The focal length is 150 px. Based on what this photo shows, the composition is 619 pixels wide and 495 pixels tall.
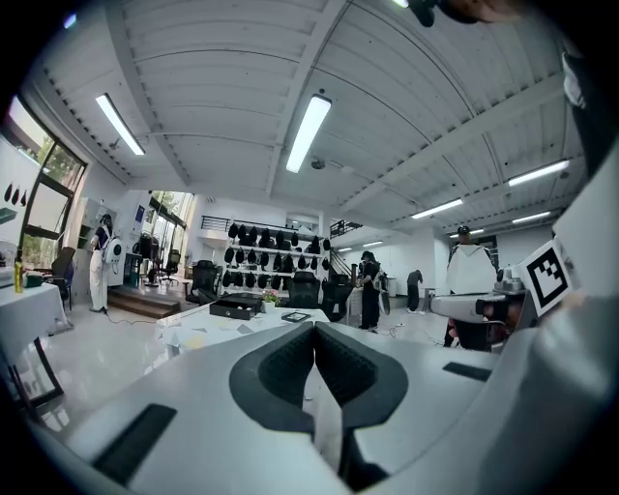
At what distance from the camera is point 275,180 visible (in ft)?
9.091

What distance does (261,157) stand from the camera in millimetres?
2112

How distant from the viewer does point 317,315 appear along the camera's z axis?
0.899 meters

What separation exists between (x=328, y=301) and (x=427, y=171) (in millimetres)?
2785

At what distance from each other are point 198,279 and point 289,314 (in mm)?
2546

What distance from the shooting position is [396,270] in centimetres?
497.9

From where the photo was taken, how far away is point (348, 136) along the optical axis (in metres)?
1.648

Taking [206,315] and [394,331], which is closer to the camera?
[206,315]

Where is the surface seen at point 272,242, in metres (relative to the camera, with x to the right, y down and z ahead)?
(-0.766, -0.130, 2.737)

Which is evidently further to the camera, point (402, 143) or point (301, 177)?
point (301, 177)

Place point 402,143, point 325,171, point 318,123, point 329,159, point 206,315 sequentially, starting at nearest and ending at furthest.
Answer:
point 206,315
point 318,123
point 402,143
point 329,159
point 325,171

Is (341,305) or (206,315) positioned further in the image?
(341,305)

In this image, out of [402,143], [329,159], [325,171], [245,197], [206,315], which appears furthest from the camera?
[245,197]

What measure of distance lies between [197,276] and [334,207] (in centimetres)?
347.7

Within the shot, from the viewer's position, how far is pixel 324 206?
11.856ft

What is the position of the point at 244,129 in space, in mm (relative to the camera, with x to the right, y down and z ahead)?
(-913, -1612, 1533)

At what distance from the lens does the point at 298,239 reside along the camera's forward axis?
110.81 inches

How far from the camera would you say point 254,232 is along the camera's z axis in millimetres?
2452

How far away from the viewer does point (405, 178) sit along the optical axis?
2.293m

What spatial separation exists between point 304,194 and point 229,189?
1703 millimetres

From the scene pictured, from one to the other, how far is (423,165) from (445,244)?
433.4 centimetres

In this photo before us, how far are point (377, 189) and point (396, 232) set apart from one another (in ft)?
8.881

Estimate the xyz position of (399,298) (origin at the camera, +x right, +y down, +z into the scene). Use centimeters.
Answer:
(294.0, 166.0, 436.3)
